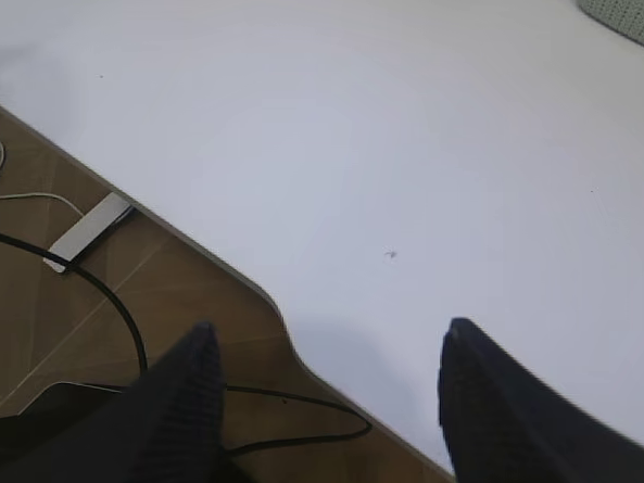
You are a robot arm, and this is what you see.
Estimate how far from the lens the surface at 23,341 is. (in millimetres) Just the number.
1067

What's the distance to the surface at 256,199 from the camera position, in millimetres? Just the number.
389

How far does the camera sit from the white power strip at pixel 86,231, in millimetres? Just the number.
1162

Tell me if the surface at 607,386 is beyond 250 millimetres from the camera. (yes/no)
Yes

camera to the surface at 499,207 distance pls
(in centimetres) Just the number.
38.5

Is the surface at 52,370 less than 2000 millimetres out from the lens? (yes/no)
Yes

